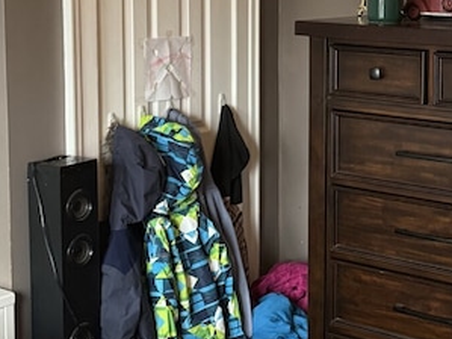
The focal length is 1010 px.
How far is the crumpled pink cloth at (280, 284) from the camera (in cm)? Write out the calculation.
Edges: (253, 287), (308, 287)
True size ≈ 20.0 cm
Size in pixels = 308 - 253 = 55 px
Distance from the camera = focal length · true size / size in pixels = 1010 · 20.0 / 55 = 367.3 cm
